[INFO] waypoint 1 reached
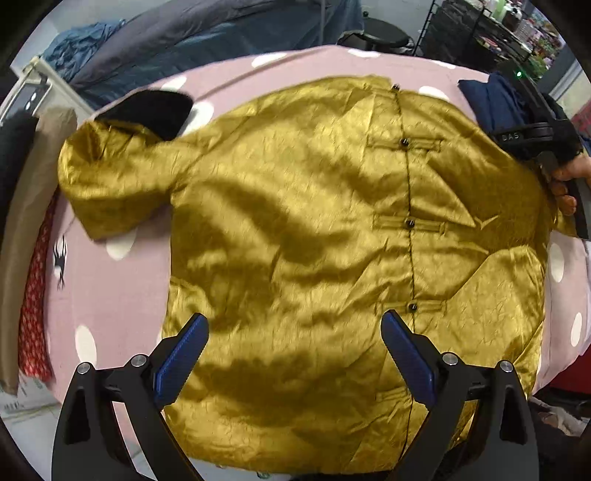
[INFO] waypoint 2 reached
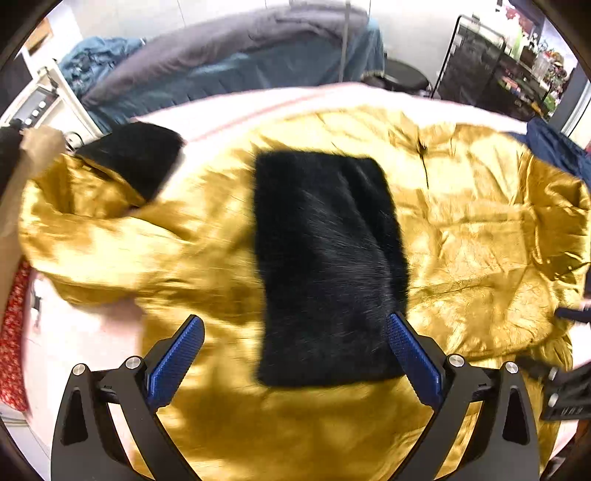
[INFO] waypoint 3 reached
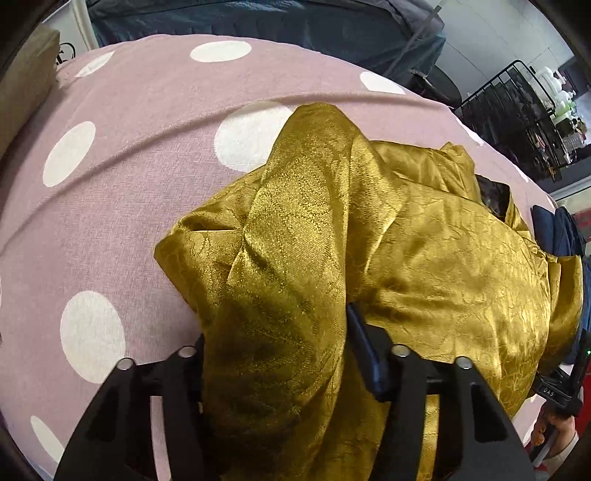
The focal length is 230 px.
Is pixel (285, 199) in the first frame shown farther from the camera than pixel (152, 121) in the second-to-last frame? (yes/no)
No
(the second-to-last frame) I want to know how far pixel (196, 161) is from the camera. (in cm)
23.1 cm
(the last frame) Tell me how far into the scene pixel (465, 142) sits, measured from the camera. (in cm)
21.2 cm
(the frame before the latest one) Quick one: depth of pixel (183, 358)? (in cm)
8.1 cm
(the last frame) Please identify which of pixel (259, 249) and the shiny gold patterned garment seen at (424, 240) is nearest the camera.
Pixel (259, 249)
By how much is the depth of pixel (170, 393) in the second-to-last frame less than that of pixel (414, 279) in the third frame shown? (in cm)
5.5 cm
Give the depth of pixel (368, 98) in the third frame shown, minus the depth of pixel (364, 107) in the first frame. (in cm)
-3.5 cm
